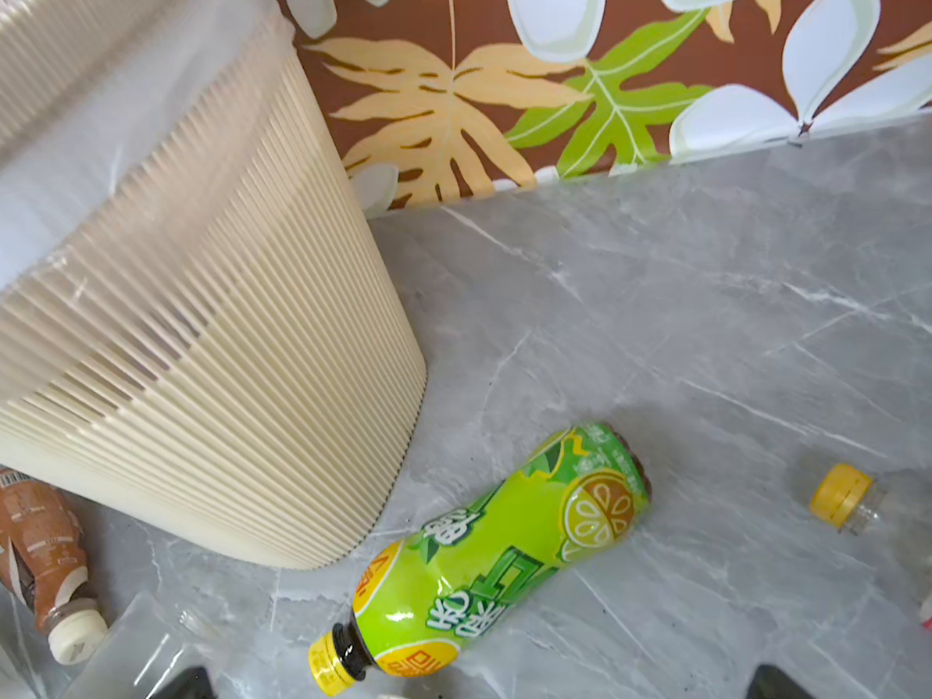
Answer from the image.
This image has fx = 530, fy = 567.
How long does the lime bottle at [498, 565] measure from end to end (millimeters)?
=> roughly 206 millimeters
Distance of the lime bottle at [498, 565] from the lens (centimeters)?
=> roughly 27.6 centimeters
